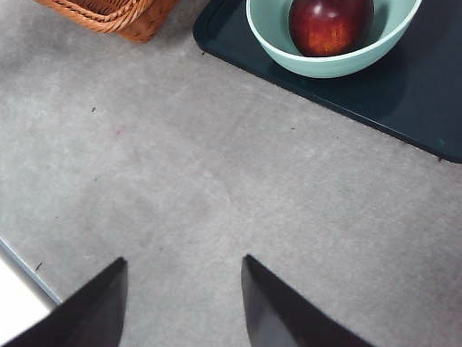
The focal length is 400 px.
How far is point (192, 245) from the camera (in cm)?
31.9
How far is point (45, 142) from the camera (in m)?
0.416
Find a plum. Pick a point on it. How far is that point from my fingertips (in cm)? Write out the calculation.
Where the fingertips would meet: at (185, 269), depth ≈ 12.3 cm
Plum: at (329, 9), depth ≈ 28.5 cm
Ahead = object depth − fingertip depth = 28.5 − 12.3 = 16.2 cm
Right of the fingertips ≈ 10.2 cm
Down from the fingertips ≈ -14.4 cm
Distance = √(ahead² + right² + down²) = √(16.2² + 10.2² + (-14.4)²) = 24.0 cm
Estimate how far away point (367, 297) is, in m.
0.265
